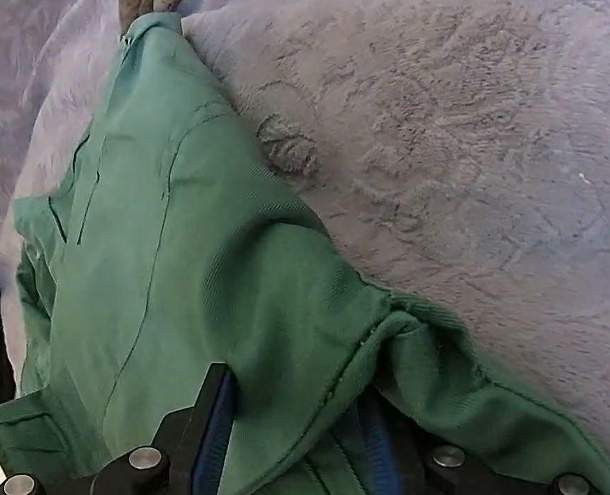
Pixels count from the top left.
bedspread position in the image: [550, 105]
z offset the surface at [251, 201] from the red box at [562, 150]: not in view
